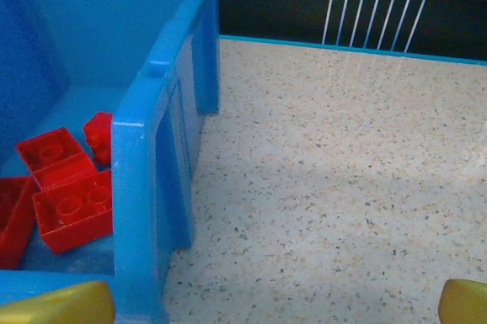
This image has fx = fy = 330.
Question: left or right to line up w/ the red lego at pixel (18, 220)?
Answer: Pretty sure it's left.

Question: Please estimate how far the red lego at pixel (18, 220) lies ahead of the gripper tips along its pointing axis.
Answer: Approx. 7.7 centimetres.

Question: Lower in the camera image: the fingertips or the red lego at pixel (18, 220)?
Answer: In the camera image, the fingertips appear lower than the red lego at pixel (18, 220).

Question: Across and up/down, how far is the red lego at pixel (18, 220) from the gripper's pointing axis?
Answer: Move the gripper 13.7 centimetres to the left and 2.7 centimetres down.

